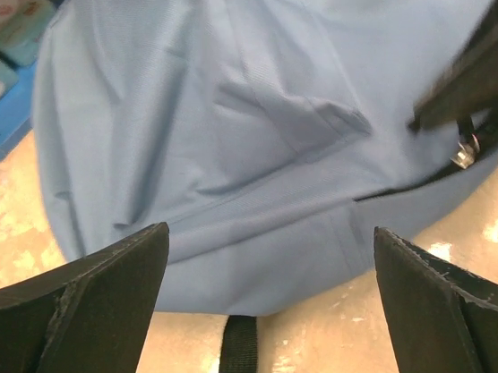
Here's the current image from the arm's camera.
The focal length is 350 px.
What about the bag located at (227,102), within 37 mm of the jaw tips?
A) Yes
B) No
B)
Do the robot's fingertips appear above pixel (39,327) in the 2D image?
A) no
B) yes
B)
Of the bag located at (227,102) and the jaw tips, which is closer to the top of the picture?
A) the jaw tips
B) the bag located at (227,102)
B)
